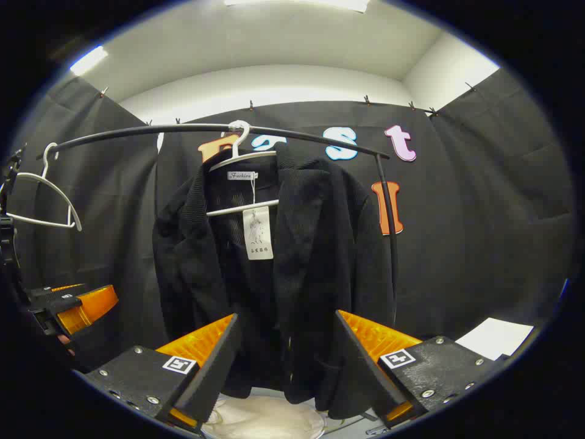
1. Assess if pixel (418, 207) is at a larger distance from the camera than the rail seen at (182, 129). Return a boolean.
true
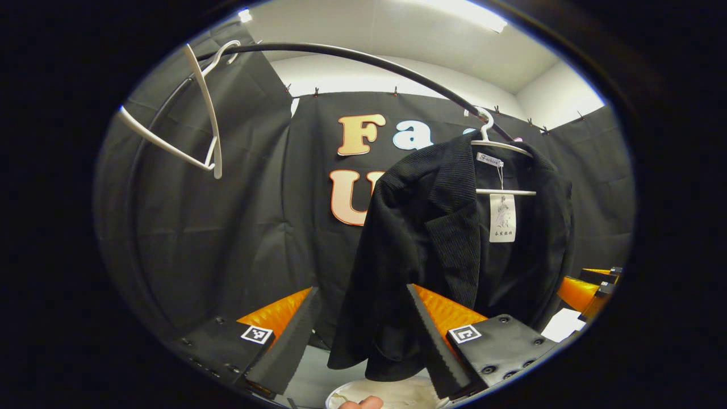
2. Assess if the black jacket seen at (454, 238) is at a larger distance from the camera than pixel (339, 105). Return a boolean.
false
